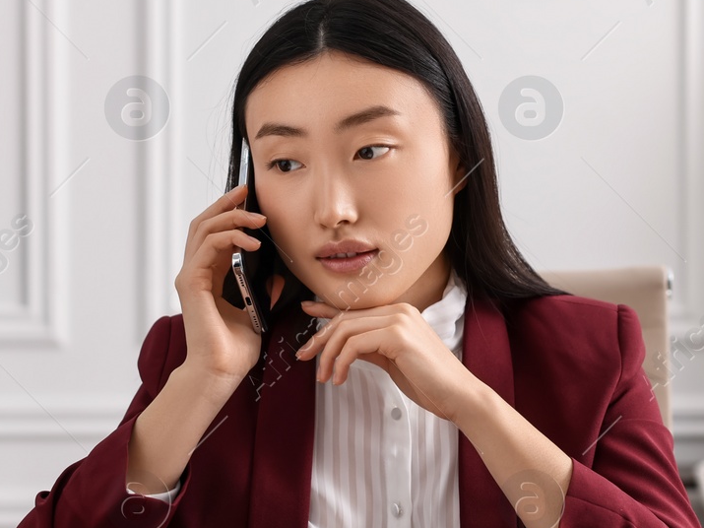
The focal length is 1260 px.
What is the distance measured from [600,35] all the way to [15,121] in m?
1.37

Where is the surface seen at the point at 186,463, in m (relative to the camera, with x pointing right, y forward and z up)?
(-0.18, 1.36, -0.22)

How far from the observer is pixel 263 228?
4.78ft

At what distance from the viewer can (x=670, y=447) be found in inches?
55.6

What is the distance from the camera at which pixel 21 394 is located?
115 inches

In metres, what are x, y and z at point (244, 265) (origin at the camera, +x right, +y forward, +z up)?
(-0.12, 1.45, 0.00)

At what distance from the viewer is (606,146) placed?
9.63 feet

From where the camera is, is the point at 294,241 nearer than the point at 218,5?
Yes

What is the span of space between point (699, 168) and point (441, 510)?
1765mm

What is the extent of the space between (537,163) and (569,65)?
23 centimetres

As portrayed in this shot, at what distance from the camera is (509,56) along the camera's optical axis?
2911 millimetres

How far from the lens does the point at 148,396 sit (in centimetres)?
144

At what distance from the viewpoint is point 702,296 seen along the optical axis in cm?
293

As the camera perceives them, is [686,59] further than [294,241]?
Yes

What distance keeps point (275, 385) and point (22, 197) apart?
167cm

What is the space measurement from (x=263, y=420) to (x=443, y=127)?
0.38 metres

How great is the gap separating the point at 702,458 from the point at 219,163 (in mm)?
1301

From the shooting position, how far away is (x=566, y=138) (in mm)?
2931

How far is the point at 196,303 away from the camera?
137cm

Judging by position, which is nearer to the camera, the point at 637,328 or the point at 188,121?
the point at 637,328

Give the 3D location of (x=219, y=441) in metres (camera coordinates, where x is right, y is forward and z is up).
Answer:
(-0.15, 1.40, -0.20)
